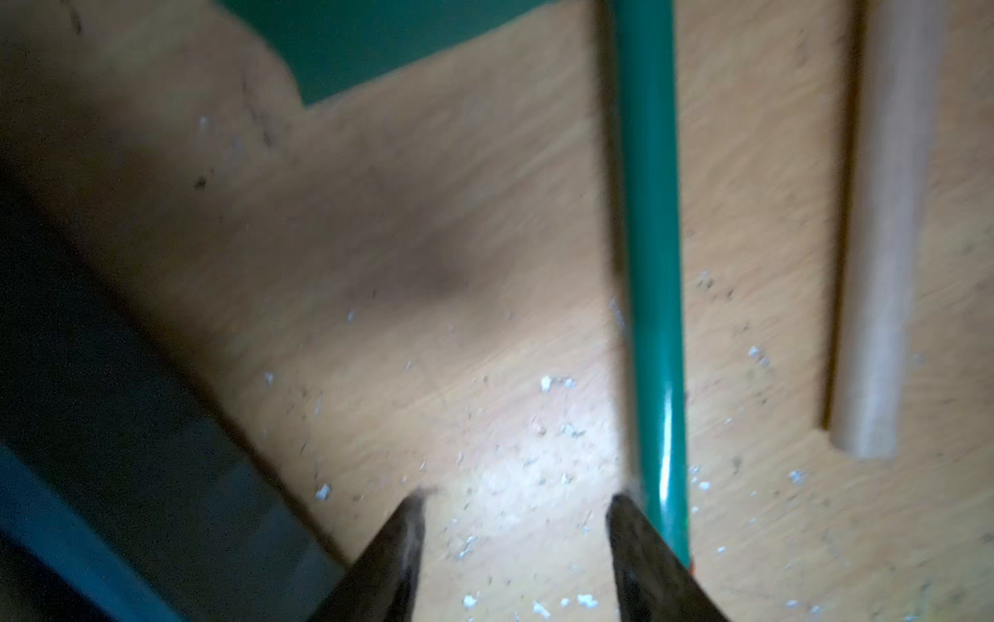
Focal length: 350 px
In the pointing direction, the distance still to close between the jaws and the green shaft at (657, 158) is 6.6 cm.
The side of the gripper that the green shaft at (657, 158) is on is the right.
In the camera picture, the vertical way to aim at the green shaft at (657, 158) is up.
